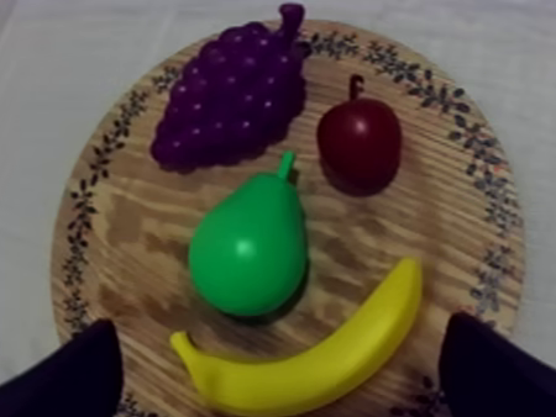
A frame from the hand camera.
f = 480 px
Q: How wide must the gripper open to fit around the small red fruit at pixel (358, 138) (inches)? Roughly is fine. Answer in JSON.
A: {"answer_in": 2}
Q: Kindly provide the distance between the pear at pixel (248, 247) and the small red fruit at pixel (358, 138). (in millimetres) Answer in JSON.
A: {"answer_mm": 85}
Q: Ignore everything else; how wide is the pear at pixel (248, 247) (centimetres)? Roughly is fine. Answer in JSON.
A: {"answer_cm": 6}
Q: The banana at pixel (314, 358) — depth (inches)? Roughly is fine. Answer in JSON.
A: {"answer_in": 10}
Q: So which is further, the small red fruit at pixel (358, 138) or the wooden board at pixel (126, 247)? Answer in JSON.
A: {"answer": "wooden board"}
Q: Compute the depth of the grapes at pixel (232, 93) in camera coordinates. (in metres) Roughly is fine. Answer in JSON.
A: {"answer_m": 0.28}
